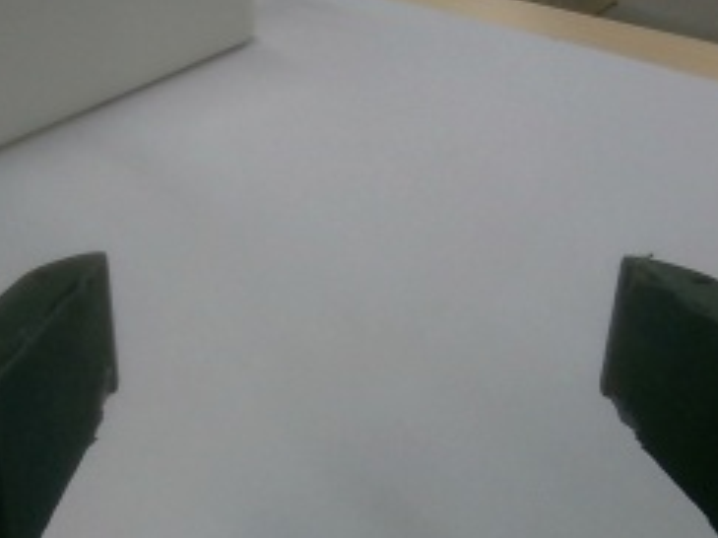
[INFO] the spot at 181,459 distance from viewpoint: 8 inches
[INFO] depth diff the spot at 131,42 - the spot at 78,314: 11 inches
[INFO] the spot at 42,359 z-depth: 3 inches
